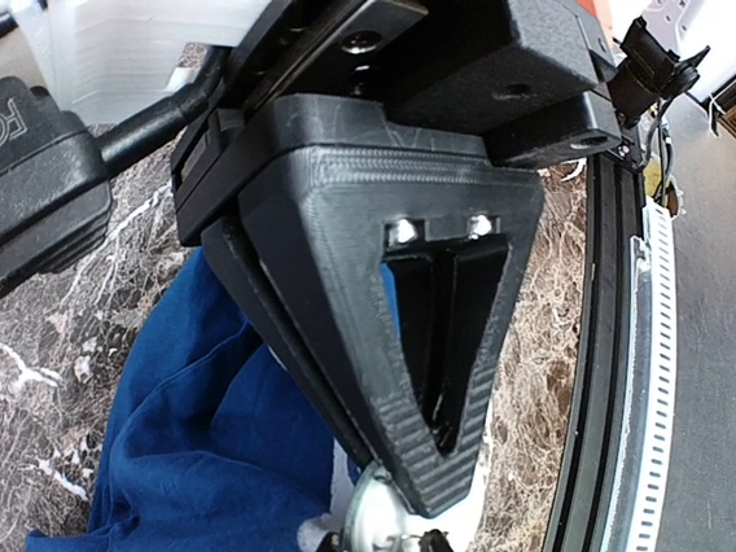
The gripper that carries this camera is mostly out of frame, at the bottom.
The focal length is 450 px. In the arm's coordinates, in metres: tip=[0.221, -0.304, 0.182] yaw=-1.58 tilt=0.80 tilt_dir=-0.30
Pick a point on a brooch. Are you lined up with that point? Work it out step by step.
Brooch: pixel (375, 522)
Going straight down, the gripper lands at: (303, 497)
Error right in the picture ≈ -0.004 m
Error up in the picture ≈ 0.007 m (as if seen from straight overhead; perspective puts the point's pixel below the landing spot)
Picture right, in the arm's axes = (cos(yaw), sin(yaw)) = (cos(-1.58), sin(-1.58)) = (-0.009, -1.000)
Picture up, in the arm's axes = (-sin(yaw), cos(yaw)) = (1.000, -0.009)
Move = error right × picture right + error up × picture up = -0.004 × (-0.009, -1.000) + 0.007 × (1.000, -0.009) = (0.007, 0.004) m
New position = tip + move = (0.221, -0.304) + (0.007, 0.004) = (0.228, -0.300) m
Distance to move = √(0.007² + 0.004²) = 0.008 m
Lined up (within 0.02 m)? 0.008 < 0.02, so yes
